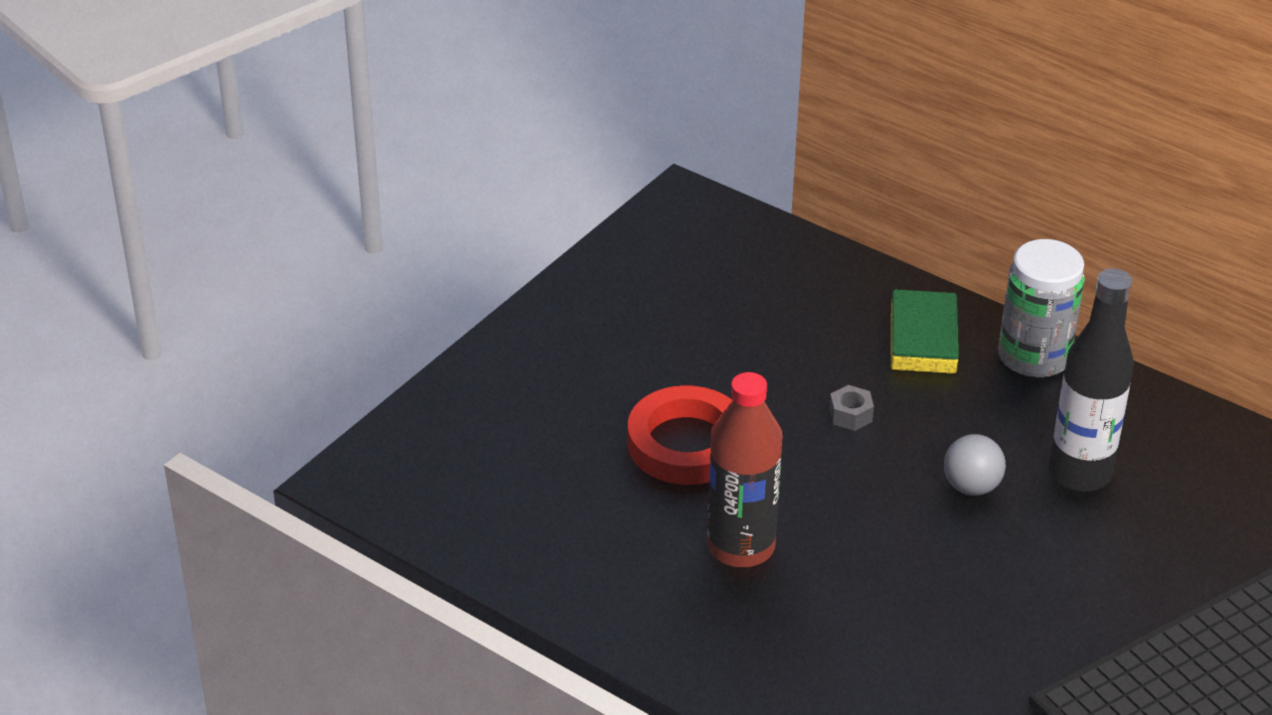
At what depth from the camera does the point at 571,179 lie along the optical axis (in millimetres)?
3577

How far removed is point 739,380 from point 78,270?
1678 mm

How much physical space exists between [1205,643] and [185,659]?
1.33 metres

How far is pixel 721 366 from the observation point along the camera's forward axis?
230.3 cm

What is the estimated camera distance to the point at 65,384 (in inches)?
126.17

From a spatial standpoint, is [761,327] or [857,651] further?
[761,327]

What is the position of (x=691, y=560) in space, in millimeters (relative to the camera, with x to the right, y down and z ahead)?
(50, 184, 2099)

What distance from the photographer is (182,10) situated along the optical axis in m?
3.08

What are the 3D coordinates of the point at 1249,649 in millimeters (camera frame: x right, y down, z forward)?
(530, 253, 2002)

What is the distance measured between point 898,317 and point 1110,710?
0.53 metres

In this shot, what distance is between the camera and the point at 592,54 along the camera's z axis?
3.84m

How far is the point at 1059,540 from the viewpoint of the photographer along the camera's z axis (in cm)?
212.1

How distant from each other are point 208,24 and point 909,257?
982 millimetres

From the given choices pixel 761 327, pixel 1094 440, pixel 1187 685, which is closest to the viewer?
pixel 1187 685

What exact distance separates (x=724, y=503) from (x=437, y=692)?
1.000ft

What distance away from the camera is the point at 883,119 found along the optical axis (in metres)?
2.73

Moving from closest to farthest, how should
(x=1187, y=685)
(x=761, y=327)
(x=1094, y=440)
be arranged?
(x=1187, y=685) → (x=1094, y=440) → (x=761, y=327)

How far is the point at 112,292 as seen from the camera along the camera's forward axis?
3359 mm

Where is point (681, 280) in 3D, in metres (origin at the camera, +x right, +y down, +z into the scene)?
(0.047, -0.080, 2.406)

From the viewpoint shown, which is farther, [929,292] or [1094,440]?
[929,292]

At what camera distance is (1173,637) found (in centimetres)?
200.9

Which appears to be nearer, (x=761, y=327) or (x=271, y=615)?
(x=271, y=615)

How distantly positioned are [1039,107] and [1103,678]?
2.689 ft
